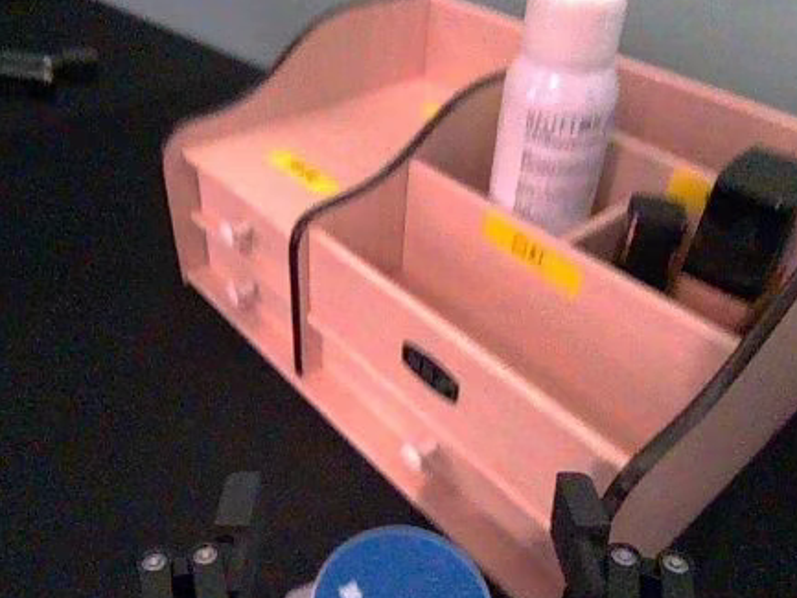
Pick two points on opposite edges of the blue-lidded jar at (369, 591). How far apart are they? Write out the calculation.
True size ≈ 6.3 cm
Endpoints: (285, 597), (484, 583)
Size in pixels = √((484 - 285)² + (597 - 583)²) = 199 px
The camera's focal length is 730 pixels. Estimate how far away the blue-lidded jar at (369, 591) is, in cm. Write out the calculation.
Distance = focal length × true size / size in pixels = 730 × 6.3 / 199 = 23.1 cm
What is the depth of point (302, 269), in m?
0.316
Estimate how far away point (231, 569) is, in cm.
13.6
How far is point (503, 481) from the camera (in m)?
0.259
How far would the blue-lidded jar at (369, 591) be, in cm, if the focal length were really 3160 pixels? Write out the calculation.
Distance = focal length × true size / size in pixels = 3160 × 6.3 / 199 = 100.0 cm
